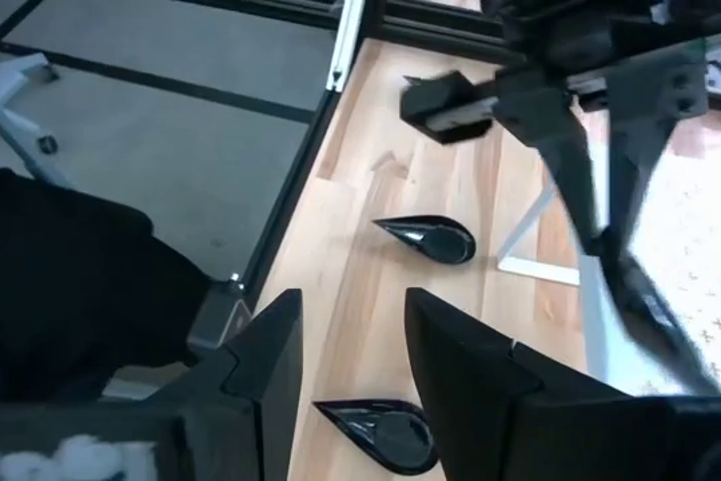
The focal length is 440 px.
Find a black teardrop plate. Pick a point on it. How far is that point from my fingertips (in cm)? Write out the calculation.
Where the fingertips would meet: at (365, 312), depth ≈ 10.9 cm
Black teardrop plate: at (382, 422), depth ≈ 30.7 cm
Ahead = object depth − fingertip depth = 30.7 − 10.9 = 19.8 cm
Right of the fingertips ≈ 3.1 cm
Down from the fingertips ≈ 11.2 cm
Distance = √(ahead² + right² + down²) = √(19.8² + 3.1² + 11.2²) = 23.0 cm
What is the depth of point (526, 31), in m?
0.193
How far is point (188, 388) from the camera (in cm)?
6.1
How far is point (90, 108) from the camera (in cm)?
158.3
